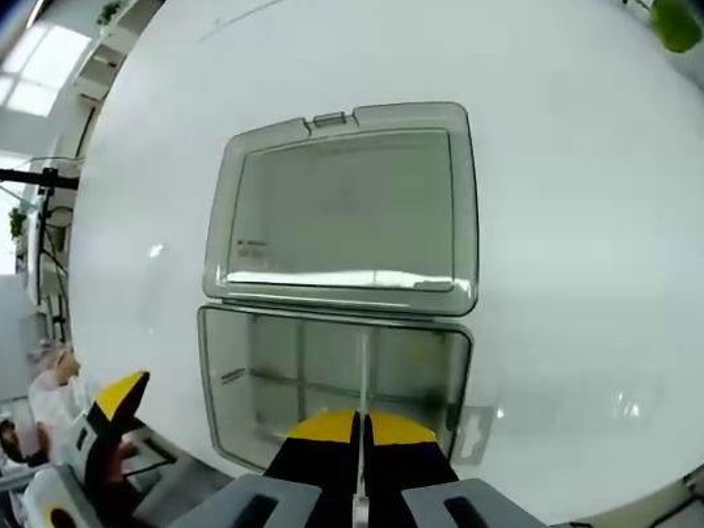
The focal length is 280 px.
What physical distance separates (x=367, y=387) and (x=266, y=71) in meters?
0.28

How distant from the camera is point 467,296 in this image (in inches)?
4.60

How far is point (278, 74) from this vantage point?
207mm

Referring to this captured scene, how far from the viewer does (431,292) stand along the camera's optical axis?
128 mm

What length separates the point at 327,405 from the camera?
0.571 ft

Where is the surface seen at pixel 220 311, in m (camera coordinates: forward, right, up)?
(0.168, -0.087, -0.030)

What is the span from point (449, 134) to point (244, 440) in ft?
0.82

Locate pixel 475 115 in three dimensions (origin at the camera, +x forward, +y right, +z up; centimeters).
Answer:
(15.4, 8.0, 10.1)

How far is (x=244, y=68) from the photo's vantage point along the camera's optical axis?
0.22 metres

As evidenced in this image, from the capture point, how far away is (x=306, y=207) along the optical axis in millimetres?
160

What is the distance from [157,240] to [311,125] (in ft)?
0.69

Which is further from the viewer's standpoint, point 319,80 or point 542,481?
point 319,80

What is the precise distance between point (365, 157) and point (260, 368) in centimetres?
16.5

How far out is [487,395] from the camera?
5.62 inches

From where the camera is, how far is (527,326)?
0.453 ft

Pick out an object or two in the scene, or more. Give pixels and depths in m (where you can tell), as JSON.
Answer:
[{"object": "open box", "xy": [206, 362], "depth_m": 0.157}, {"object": "thin clear divider", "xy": [361, 377]}]

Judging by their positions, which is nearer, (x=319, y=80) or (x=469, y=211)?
(x=469, y=211)

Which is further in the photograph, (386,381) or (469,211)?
(386,381)
